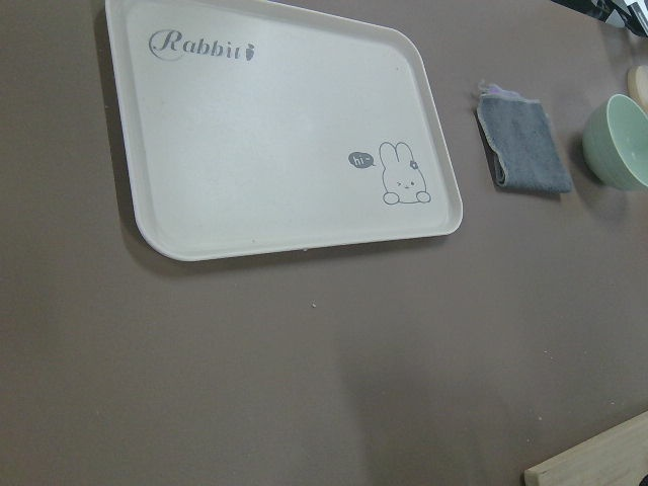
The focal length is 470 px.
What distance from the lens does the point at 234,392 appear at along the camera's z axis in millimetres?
314

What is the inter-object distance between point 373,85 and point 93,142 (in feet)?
0.869

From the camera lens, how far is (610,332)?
560 mm

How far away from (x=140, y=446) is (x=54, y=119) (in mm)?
210

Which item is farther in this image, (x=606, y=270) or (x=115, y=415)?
(x=606, y=270)

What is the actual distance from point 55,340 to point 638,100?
0.884 meters

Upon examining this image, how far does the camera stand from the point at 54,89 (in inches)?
12.02

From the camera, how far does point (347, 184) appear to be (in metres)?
0.411

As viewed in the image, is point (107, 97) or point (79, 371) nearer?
point (79, 371)

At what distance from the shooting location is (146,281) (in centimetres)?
30.3

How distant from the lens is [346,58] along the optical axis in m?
0.452

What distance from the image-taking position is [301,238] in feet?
1.215

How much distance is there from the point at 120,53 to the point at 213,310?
19.3 centimetres

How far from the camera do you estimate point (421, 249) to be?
1.433 ft

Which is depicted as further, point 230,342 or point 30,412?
point 230,342

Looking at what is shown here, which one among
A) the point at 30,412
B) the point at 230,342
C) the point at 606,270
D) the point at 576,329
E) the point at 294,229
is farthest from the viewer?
the point at 606,270

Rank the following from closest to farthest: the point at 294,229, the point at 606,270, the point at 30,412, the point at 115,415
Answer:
the point at 30,412
the point at 115,415
the point at 294,229
the point at 606,270

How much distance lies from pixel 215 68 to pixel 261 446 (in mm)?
283

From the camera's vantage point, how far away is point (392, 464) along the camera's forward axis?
36.1cm

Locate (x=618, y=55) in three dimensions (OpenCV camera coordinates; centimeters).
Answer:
(49.7, -32.3, 79.3)

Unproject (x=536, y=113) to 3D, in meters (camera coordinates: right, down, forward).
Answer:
(0.266, -0.166, 0.593)

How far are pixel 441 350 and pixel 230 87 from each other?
28.6 centimetres

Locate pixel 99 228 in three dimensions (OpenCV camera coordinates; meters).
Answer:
(-0.142, -0.011, 0.297)
